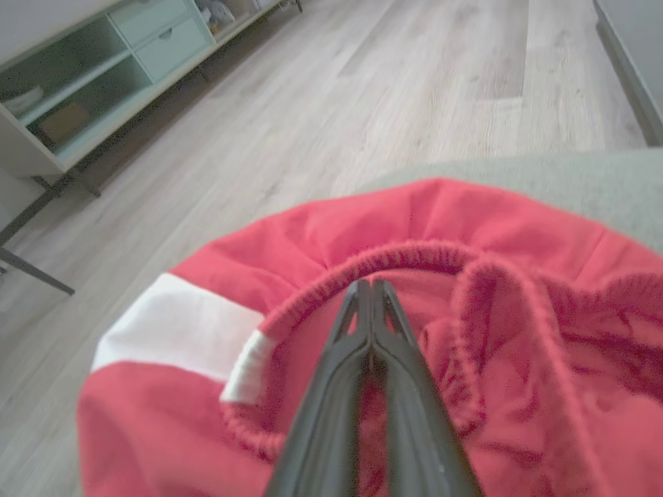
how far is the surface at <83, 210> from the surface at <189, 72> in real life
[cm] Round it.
112 centimeters
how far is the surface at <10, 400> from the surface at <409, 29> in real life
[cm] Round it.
189 centimeters
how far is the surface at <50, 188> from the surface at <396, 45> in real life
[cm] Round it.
161 centimeters
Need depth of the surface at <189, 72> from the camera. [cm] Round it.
208 centimeters
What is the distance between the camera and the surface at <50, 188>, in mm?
1568 millimeters
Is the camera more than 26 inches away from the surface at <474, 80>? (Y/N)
Y
